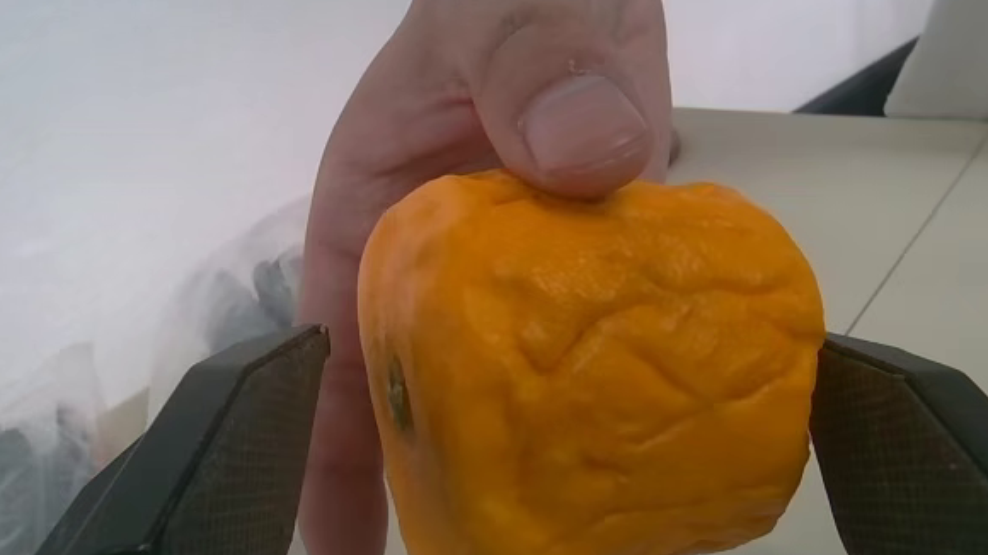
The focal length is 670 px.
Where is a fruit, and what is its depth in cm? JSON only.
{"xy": [590, 406], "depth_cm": 7.5}
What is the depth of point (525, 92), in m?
0.09
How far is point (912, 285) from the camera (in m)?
0.40
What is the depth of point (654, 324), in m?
0.08
